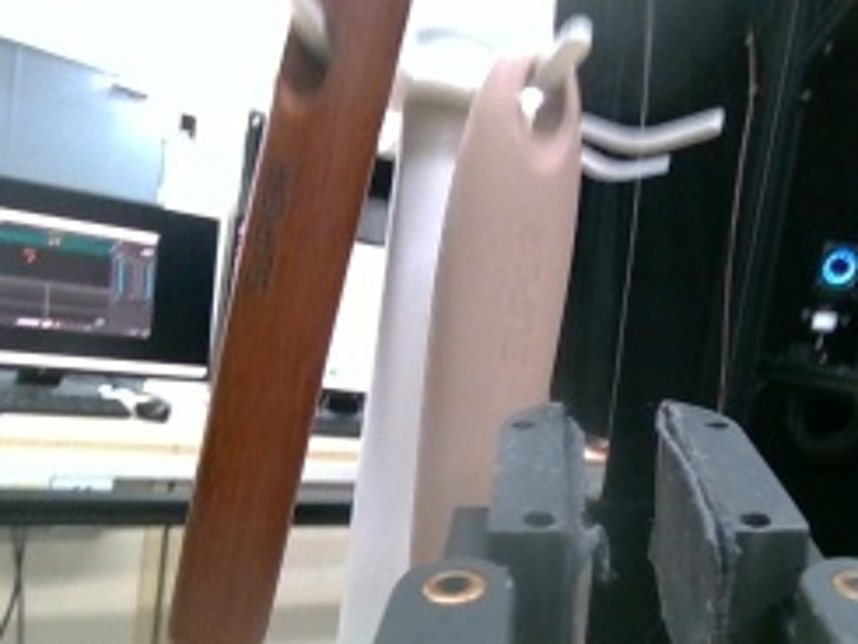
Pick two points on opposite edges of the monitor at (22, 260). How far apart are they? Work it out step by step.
Physical span ~ 33.7 cm
Endpoints: (10, 368), (31, 184)
Apparent span = sqrt((31 - 10)**2 + (368 - 184)**2) = 185 px
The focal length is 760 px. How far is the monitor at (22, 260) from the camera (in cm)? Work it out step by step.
Depth = focal length * physical span / apparent span = 760 * 33.7 / 185 = 138.4 cm
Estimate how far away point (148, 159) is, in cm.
357.5
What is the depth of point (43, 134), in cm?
334.6
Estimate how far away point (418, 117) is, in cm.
15.3
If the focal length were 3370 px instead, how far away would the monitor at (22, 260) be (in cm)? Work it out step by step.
Depth = focal length * physical span / apparent span = 3370 * 33.7 / 185 = 613.9 cm
